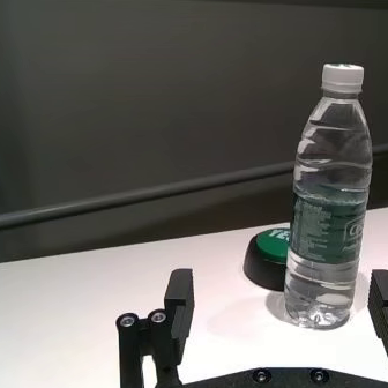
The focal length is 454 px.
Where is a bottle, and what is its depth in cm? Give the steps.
Position in the image: (330, 199)
Endpoints: (312, 326), (347, 64)
Size in pixels = √((347 − 312)² + (326 − 64)²) = 264 px
Real size ≈ 22.4 cm
Distance = focal length × real size ÷ size in pixels = 454 × 22.4 ÷ 264 = 38.5 cm
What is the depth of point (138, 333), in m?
0.144
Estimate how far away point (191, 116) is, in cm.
97.1
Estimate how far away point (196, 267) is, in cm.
48.3
